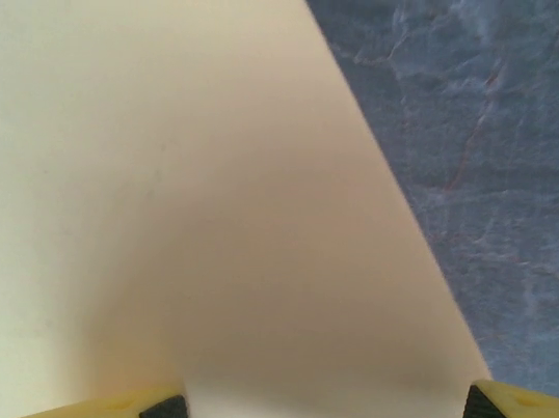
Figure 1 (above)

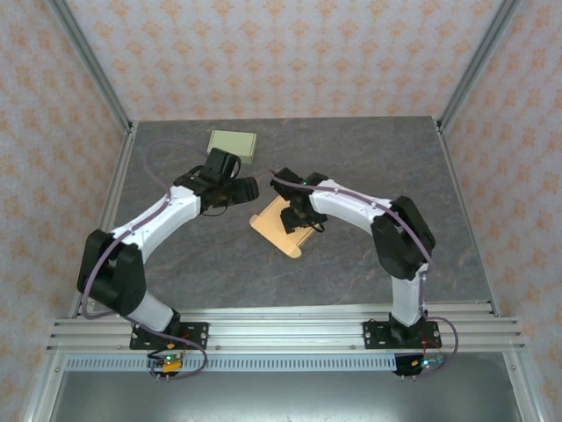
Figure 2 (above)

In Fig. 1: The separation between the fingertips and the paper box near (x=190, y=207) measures 2.5 in.
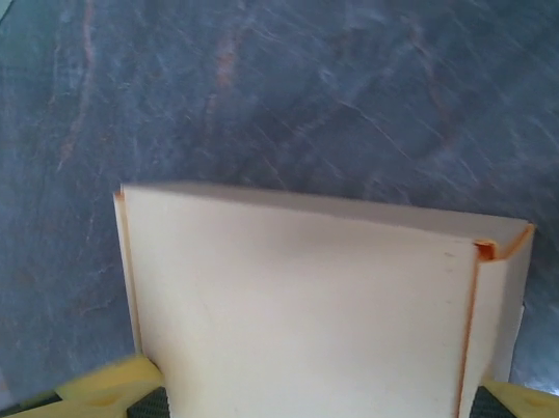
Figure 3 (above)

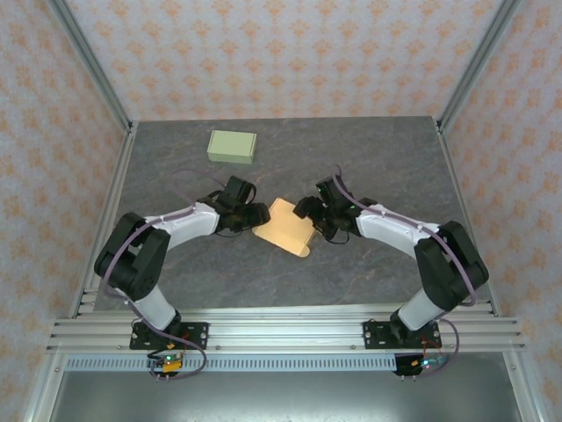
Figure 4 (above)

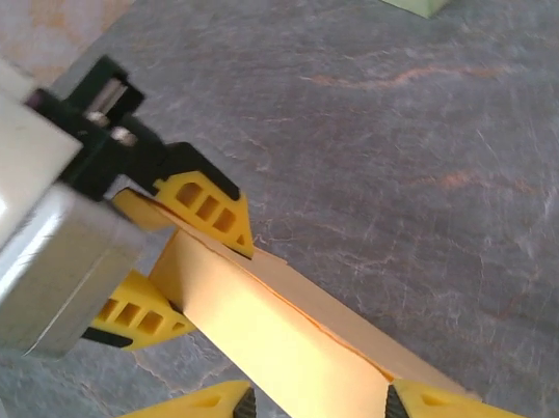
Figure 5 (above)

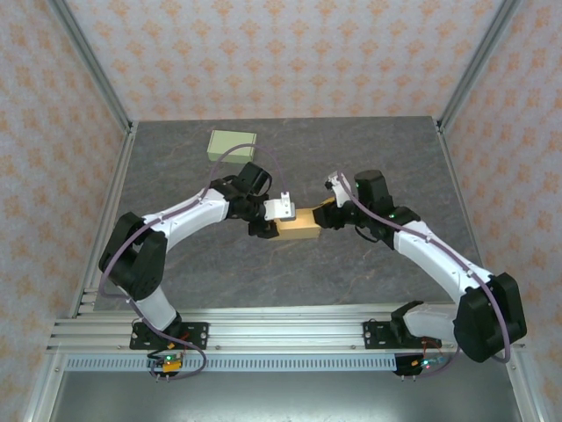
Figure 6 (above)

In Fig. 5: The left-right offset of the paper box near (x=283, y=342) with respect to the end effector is 0.6 in left.
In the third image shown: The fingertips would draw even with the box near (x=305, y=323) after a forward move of 1.2 in.
